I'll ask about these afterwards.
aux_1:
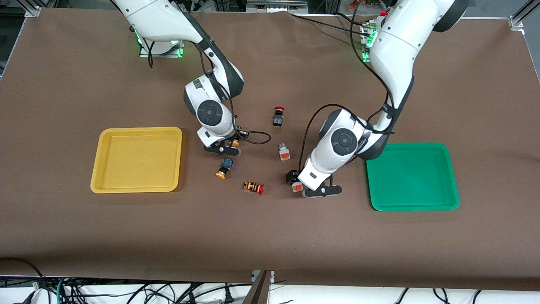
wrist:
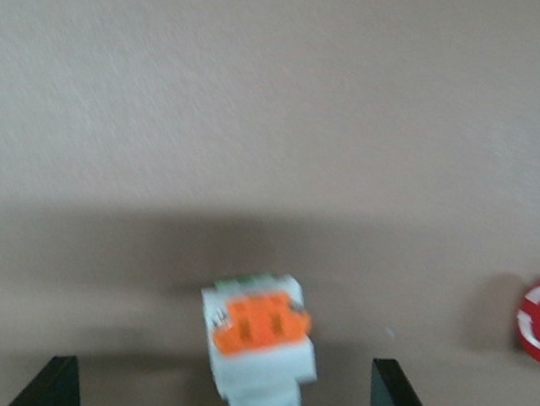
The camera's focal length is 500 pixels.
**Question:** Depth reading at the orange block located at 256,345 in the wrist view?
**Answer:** 18.5 cm

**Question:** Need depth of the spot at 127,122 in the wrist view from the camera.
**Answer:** 19.5 cm

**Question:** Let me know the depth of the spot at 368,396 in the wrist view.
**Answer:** 22.7 cm

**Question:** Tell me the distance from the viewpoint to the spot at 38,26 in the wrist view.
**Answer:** 18.5 cm

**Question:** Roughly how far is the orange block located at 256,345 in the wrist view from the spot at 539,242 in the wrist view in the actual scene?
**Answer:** 14.9 cm

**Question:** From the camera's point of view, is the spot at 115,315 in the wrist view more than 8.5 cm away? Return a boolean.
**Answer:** True

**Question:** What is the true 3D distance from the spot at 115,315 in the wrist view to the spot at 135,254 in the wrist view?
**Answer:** 2.6 cm

